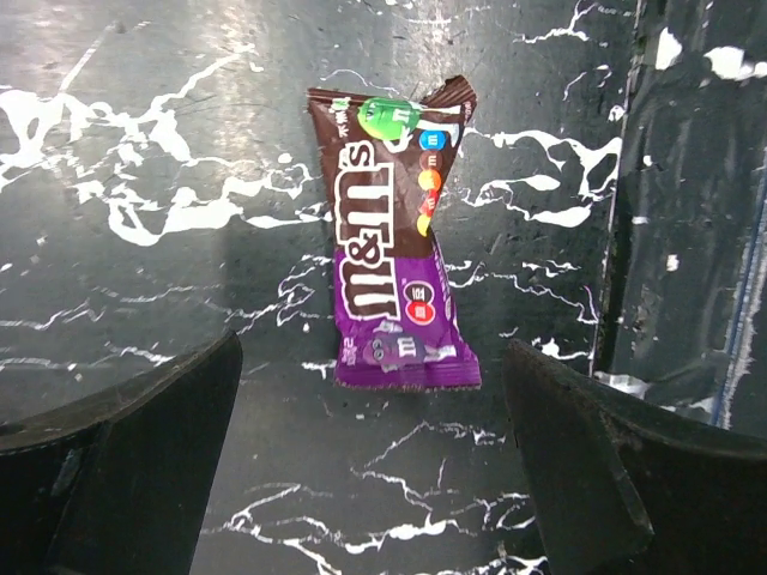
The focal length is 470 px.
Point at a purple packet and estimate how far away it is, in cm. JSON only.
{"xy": [387, 150], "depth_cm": 16.5}
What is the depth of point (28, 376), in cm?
19.8
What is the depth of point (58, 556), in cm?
6.9
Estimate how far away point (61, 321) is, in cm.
19.4
